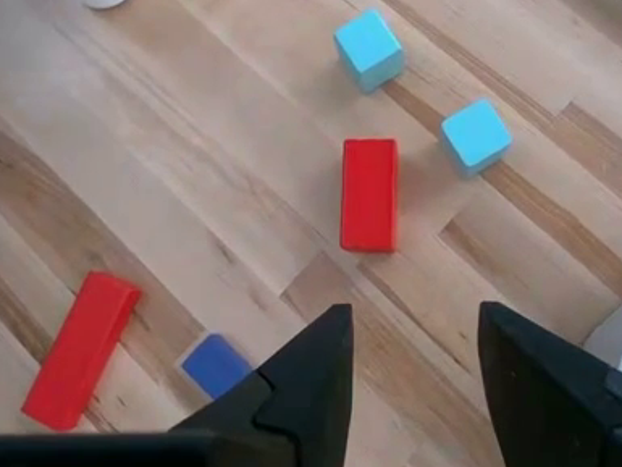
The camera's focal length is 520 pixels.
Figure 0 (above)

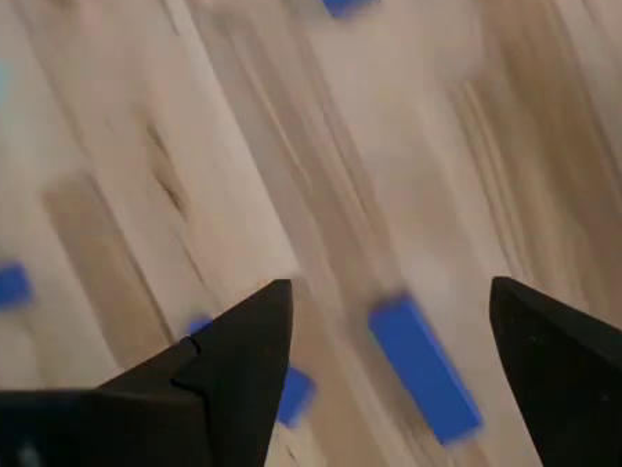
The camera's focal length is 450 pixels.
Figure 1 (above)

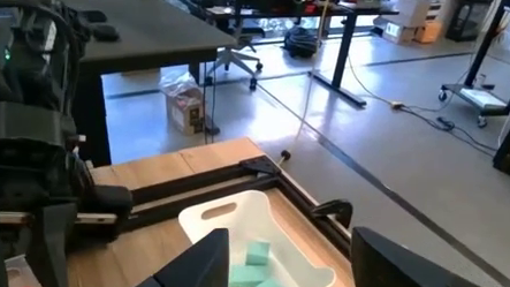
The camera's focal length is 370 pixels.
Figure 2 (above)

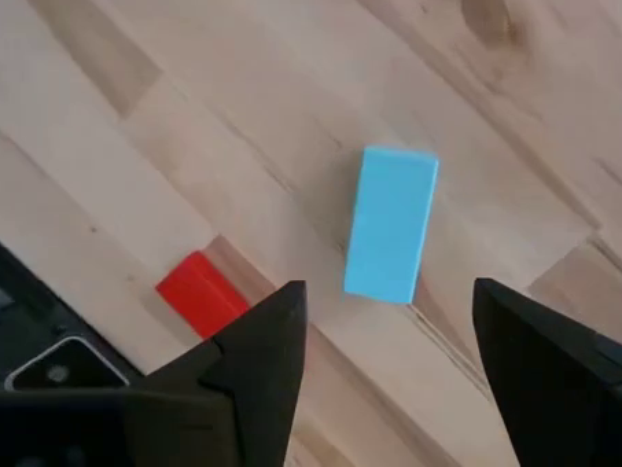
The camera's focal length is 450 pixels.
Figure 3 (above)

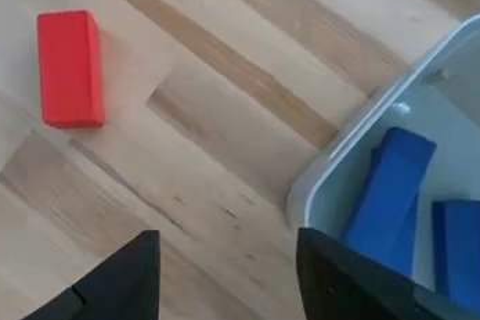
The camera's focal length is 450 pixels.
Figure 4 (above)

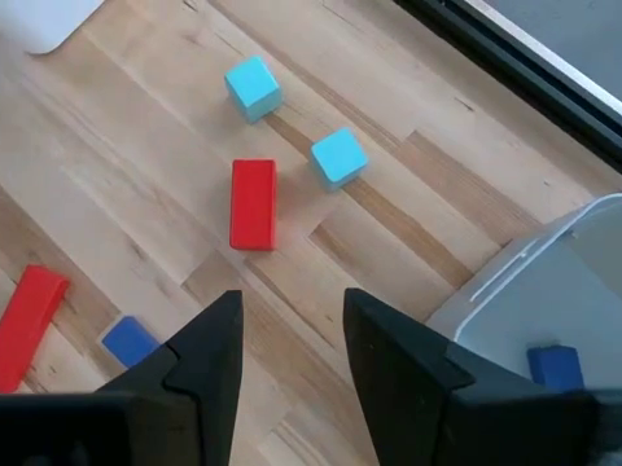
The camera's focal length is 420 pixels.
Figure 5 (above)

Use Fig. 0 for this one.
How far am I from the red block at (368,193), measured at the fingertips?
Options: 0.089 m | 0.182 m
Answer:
0.182 m
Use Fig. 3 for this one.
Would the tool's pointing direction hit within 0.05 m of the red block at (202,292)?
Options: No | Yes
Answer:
No
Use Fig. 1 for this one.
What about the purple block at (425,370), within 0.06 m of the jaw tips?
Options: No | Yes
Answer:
No
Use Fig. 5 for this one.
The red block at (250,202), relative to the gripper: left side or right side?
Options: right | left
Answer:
left
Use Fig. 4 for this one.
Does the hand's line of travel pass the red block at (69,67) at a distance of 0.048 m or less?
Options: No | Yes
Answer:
No
